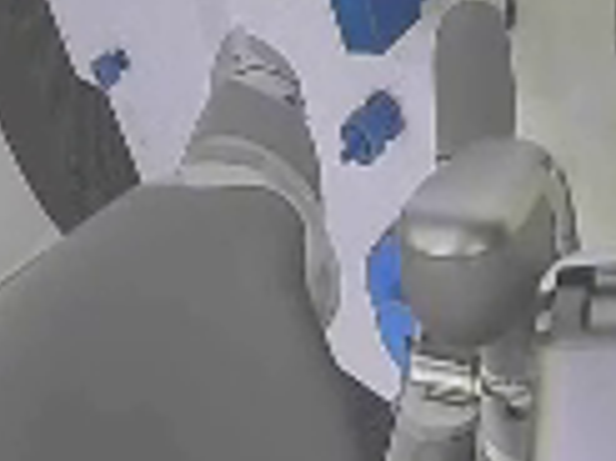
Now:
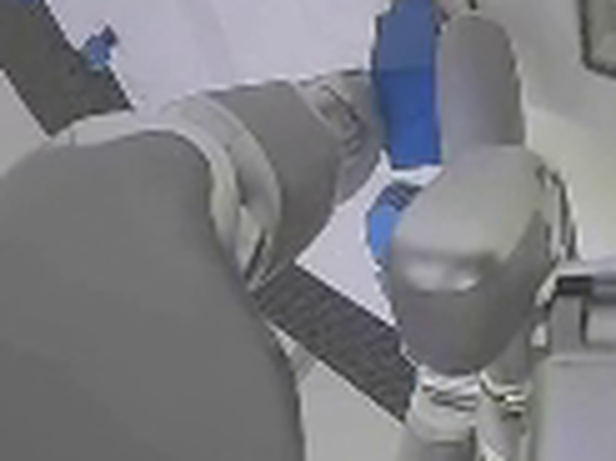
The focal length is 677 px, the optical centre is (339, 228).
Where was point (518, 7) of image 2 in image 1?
out of view
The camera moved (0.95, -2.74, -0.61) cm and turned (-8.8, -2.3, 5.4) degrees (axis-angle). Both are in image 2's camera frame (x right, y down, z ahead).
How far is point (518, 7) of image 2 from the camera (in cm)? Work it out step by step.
In image 1: out of view, so can't triangulate
Estimated depth ≈ 12.8 cm
